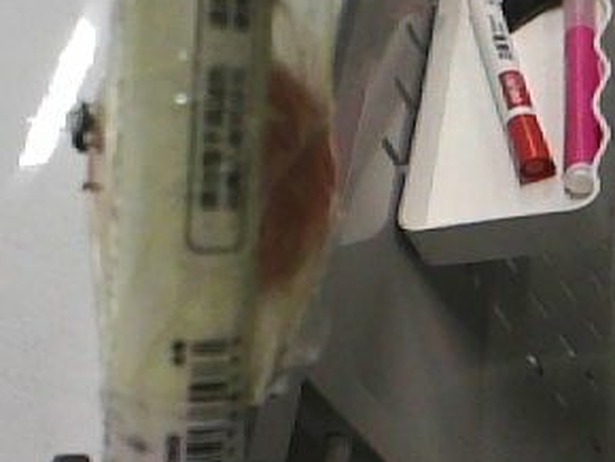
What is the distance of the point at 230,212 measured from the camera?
99 mm

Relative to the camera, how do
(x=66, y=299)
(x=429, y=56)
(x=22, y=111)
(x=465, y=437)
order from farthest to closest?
1. (x=429, y=56)
2. (x=465, y=437)
3. (x=22, y=111)
4. (x=66, y=299)

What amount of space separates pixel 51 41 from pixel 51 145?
3.8cm

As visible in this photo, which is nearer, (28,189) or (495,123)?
(28,189)

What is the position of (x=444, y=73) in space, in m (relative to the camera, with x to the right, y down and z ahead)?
(0.068, -0.080, 0.546)

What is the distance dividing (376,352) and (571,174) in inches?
4.56

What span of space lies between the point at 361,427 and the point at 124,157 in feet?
1.020

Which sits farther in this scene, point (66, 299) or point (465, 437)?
point (465, 437)

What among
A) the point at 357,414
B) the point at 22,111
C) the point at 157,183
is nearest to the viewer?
the point at 157,183

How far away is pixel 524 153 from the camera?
0.490 meters

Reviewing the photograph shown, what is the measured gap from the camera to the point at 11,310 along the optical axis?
25.8cm

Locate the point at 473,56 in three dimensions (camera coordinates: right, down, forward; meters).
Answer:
(0.084, -0.090, 0.556)

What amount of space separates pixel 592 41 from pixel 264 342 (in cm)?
44.6

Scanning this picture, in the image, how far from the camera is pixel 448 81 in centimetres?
54.3

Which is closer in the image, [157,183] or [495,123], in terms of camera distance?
[157,183]

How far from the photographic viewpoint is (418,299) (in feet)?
1.594

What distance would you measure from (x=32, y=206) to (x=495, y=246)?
254 millimetres

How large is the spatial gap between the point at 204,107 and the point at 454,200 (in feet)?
1.308

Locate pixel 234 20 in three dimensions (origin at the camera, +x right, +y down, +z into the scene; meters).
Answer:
(-0.007, -0.019, 0.096)

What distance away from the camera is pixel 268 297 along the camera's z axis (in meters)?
0.111

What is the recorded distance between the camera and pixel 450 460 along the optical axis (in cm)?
48.1

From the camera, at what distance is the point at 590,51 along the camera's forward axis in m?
0.517

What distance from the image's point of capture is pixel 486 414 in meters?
0.528
